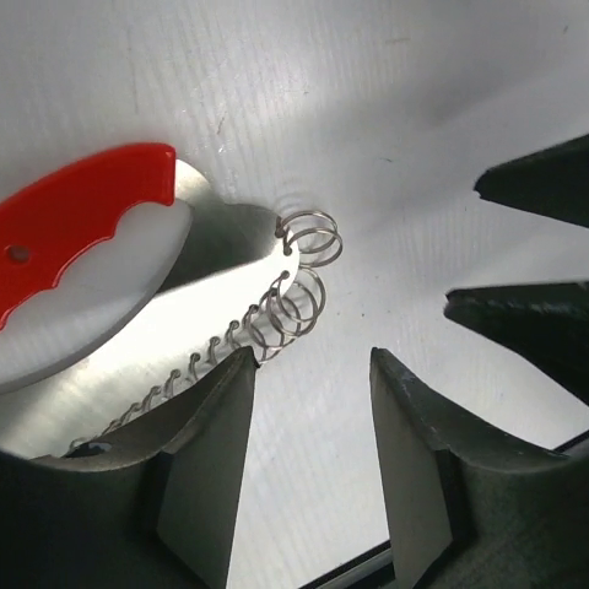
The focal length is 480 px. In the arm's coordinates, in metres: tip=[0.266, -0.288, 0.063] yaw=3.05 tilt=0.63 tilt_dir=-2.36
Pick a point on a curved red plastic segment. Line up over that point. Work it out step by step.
Curved red plastic segment: at (14, 254)
Spot straight below the gripper: (256, 297)
Gap right in the image: about -0.079 m
Gap up in the image: about 0.030 m
Image right, in the arm's axes = (cos(yaw), sin(yaw)) = (cos(3.05), sin(3.05)) = (-0.996, 0.091)
Image up, in the arm's axes = (-sin(yaw), cos(yaw)) = (-0.091, -0.996)
Move = gap right * image right + gap up * image up = -0.079 * (-0.996, 0.091) + 0.030 * (-0.091, -0.996) = (0.076, -0.037) m
Goal = tip + move = (0.266, -0.288) + (0.076, -0.037) = (0.342, -0.325) m
Length of the move = sqrt(0.076^2 + (-0.037)^2) = 0.085 m
Lined up before moving (within 0.02 m)? 0.085 >= 0.02, so no
